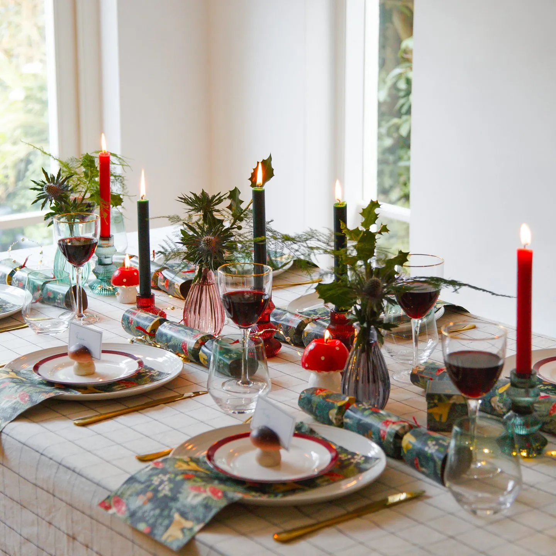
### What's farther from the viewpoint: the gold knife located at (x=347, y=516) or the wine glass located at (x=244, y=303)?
wine glass

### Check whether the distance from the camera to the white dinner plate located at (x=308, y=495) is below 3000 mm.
yes

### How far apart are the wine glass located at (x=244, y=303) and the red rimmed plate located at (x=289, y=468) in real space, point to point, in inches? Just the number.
13.9

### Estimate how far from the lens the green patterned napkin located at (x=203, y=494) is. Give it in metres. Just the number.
1.464

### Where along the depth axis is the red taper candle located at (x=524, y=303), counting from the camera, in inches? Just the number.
61.4

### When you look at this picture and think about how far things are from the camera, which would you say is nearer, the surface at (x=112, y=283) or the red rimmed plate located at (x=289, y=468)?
red rimmed plate located at (x=289, y=468)

